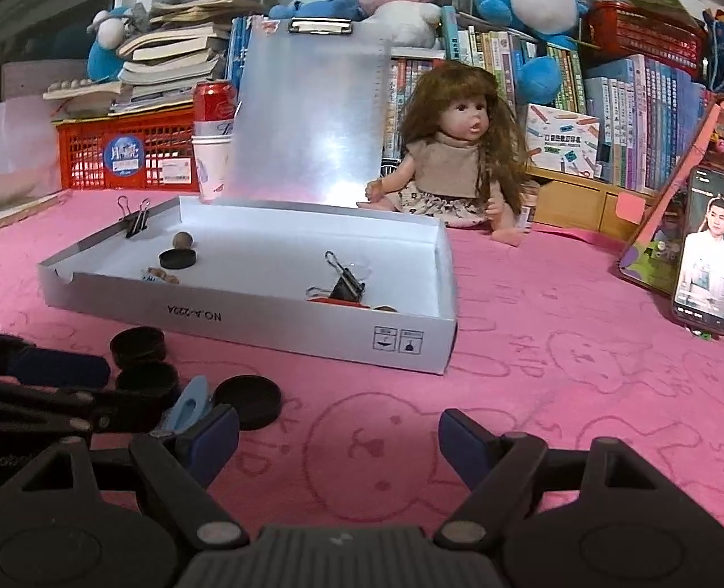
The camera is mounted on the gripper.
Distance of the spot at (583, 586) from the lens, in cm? 4.0
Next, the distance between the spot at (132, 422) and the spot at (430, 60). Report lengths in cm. 62.6
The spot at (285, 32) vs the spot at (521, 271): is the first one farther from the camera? Yes.
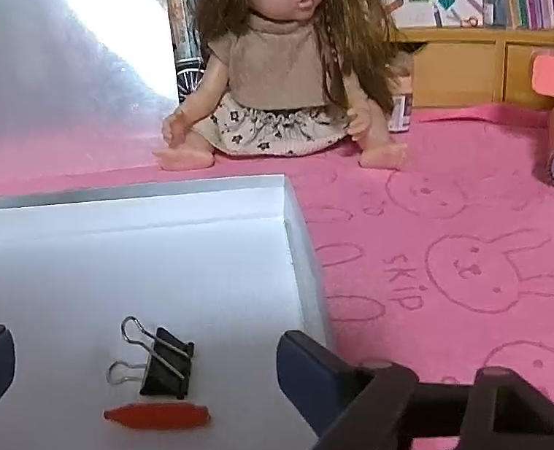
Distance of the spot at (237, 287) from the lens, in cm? 31.3
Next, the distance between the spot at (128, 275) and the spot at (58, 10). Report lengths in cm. 30.7
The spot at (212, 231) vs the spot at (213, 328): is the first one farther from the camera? Yes.
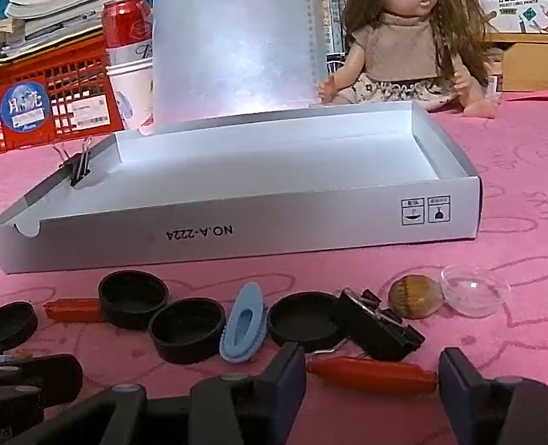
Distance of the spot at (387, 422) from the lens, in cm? 15.6
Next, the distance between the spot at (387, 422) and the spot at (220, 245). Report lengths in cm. 14.7
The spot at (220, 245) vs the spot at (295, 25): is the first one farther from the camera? No.
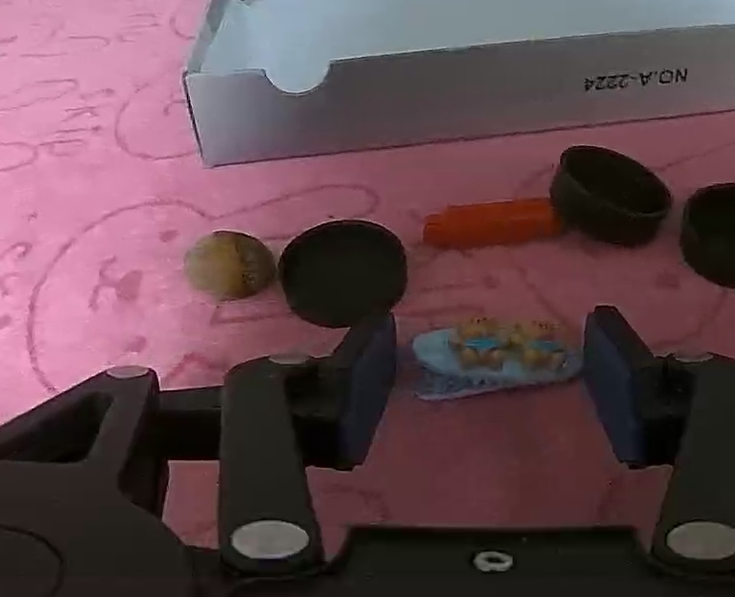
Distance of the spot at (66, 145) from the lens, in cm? 27.5
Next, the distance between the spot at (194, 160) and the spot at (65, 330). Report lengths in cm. 8.4
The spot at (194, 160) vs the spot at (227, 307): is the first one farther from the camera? Yes.
